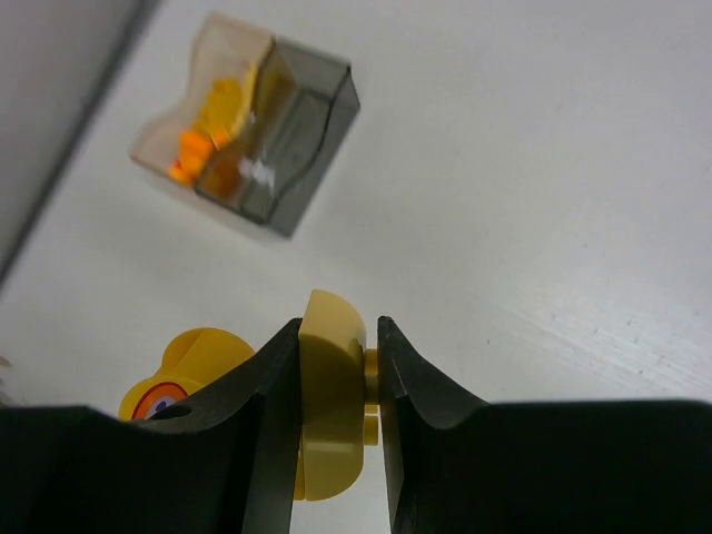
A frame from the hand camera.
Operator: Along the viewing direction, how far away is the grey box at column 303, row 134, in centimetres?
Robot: 44.5 centimetres
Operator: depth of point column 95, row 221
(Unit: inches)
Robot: 19.0 inches
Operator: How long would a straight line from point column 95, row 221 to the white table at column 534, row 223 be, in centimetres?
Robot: 45.6 centimetres
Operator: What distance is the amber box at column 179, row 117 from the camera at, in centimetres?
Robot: 43.5 centimetres
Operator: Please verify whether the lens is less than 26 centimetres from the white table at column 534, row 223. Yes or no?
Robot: no
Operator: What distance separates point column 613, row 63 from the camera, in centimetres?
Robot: 39.2 centimetres
